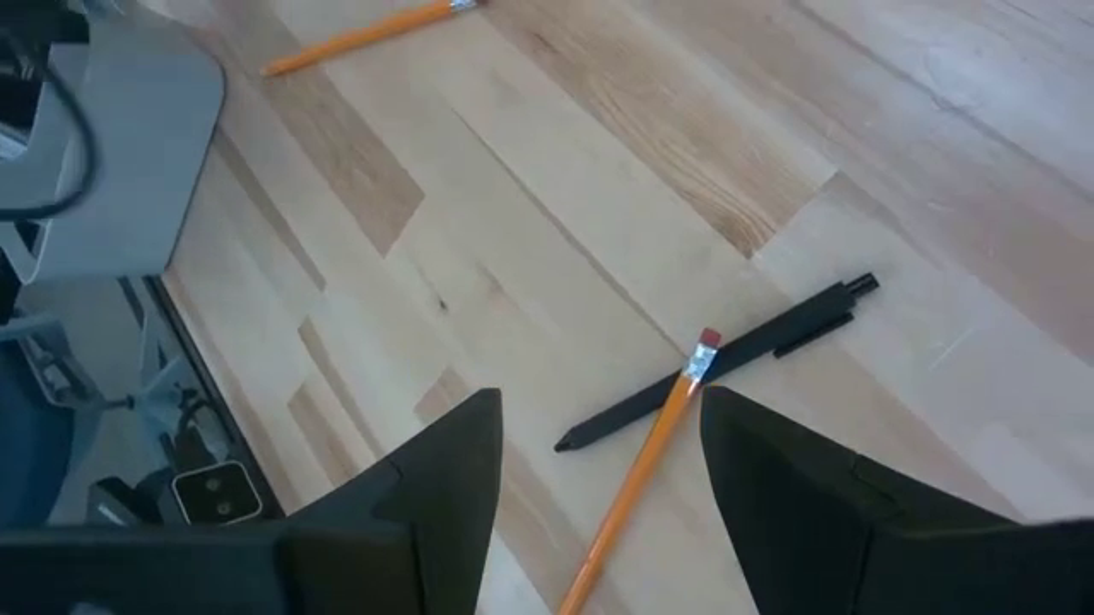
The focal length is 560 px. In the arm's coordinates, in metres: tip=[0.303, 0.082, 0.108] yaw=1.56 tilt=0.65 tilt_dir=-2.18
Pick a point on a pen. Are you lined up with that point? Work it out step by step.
Pen: pixel (718, 363)
Where the gripper would land if it went straight down: (740, 358)
Gap right in the picture ≈ -0.008 m
Gap up in the picture ≈ -0.003 m
Picture right, in the arm's axes = (cos(yaw), sin(yaw)) = (cos(1.56), sin(1.56)) = (0.011, 1.000)
Picture up, in the arm's axes = (-sin(yaw), cos(yaw)) = (-1.000, 0.011)
Move = gap right × picture right + gap up × picture up = -0.008 × (0.011, 1.000) + (-0.003) × (-1.000, 0.011) = (0.003, -0.008) m
New position = tip + move = (0.303, 0.082) + (0.003, -0.008) = (0.306, 0.074) m
Length of the move = √(0.003² + (-0.008)²) = 0.009 m
Lined up (within 0.02 m)? 0.009 < 0.02, so yes
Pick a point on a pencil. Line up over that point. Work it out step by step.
Pencil: pixel (638, 475)
Where the gripper would land if it went straight down: (740, 358)
Gap right in the picture ≈ -0.039 m
Gap up in the picture ≈ -0.050 m
Picture right, in the arm's axes = (cos(yaw), sin(yaw)) = (cos(1.56), sin(1.56)) = (0.011, 1.000)
Picture up, in the arm's axes = (-sin(yaw), cos(yaw)) = (-1.000, 0.011)
Move = gap right × picture right + gap up × picture up = -0.039 × (0.011, 1.000) + (-0.050) × (-1.000, 0.011) = (0.050, -0.040) m
New position = tip + move = (0.303, 0.082) + (0.050, -0.040) = (0.353, 0.042) m
Length of the move = √(0.050² + (-0.040)²) = 0.064 m
Lined up before moving (within 0.02 m)? 0.064 ≥ 0.02, so no
